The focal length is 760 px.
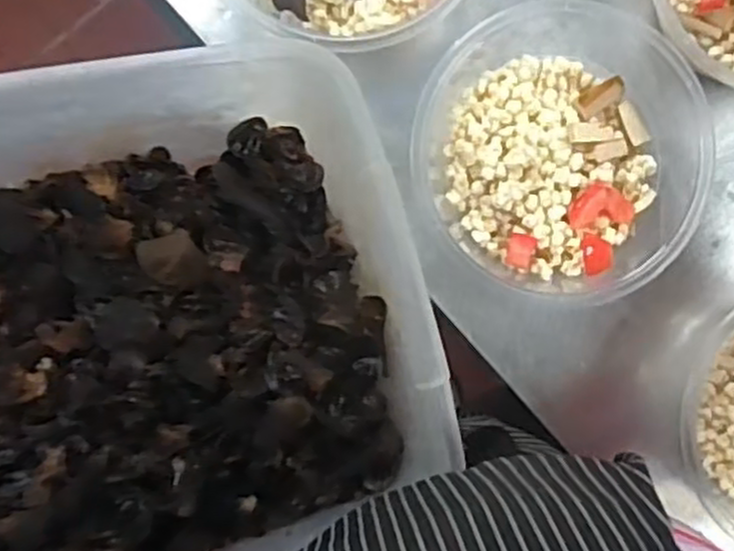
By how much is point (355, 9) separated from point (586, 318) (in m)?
0.24

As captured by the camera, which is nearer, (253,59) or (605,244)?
(253,59)

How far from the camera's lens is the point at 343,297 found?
18.03 inches

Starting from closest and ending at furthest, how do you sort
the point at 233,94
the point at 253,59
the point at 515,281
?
the point at 253,59
the point at 233,94
the point at 515,281

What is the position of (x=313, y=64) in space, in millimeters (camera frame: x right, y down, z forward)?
(-25, -104, 393)

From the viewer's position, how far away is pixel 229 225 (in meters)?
0.46

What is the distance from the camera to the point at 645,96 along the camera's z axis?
1.633 ft

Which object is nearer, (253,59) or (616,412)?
(253,59)

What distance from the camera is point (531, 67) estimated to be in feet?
1.51

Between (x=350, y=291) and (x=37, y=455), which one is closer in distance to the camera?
(x=37, y=455)

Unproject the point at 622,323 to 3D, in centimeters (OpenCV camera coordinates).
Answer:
(17.3, 3.2, 49.5)

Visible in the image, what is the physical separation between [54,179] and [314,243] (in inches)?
5.68

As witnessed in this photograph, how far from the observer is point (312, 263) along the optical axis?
44.9 cm

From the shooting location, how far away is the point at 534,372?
493mm

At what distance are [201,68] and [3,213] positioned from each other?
0.14 m

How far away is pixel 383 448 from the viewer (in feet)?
1.41

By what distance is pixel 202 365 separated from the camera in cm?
45.5

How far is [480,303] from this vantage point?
493mm

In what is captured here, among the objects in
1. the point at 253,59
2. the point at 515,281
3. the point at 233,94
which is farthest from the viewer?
the point at 515,281

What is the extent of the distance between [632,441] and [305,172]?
276 mm

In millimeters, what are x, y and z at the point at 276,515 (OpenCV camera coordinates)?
(-51, 137, 433)

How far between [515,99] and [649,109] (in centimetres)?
11.4

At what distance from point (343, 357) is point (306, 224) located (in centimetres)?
8.2
